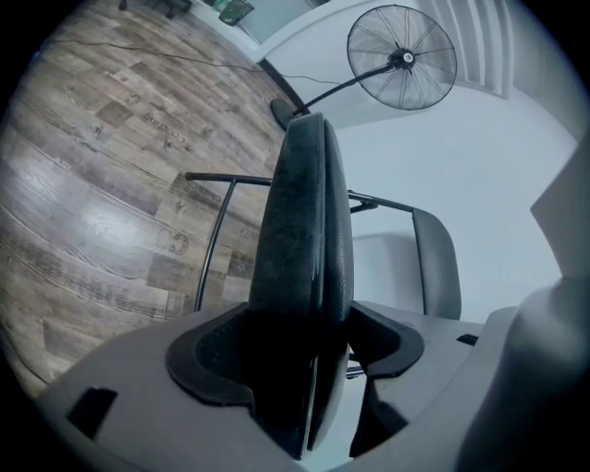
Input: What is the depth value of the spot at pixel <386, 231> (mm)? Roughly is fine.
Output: 570mm
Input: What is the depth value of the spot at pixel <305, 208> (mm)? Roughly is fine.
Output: 108mm
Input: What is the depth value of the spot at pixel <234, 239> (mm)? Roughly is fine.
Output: 542mm
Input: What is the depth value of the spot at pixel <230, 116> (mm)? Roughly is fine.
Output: 573mm
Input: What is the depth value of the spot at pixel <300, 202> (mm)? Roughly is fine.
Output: 110mm
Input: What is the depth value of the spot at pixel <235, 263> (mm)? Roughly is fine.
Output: 528mm
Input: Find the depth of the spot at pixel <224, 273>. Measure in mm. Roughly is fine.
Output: 485mm
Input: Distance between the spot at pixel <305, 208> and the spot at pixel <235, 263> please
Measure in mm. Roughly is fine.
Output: 511mm
